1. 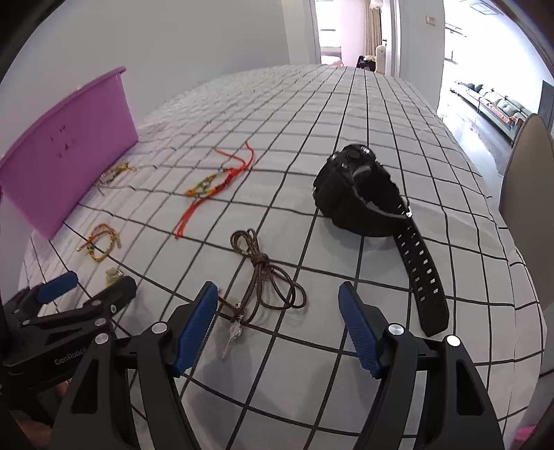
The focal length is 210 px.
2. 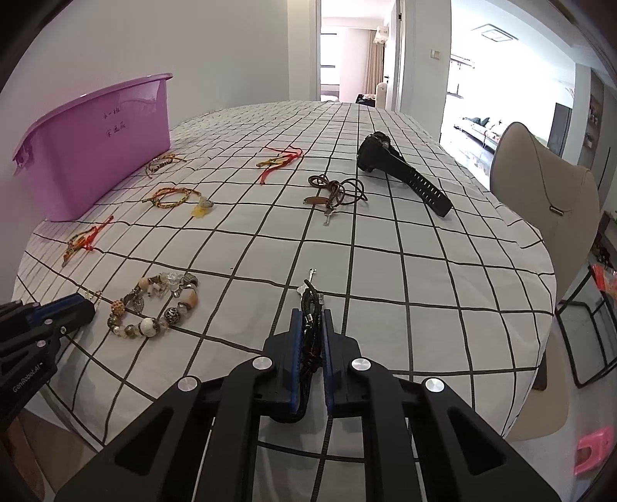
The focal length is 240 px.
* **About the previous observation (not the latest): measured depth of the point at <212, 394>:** 9.2 centimeters
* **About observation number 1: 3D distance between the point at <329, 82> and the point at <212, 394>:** 64.6 centimeters
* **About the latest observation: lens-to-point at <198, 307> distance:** 13.5 centimeters
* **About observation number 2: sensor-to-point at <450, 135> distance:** 400.7 centimeters
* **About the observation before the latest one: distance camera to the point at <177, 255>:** 15.6 centimeters
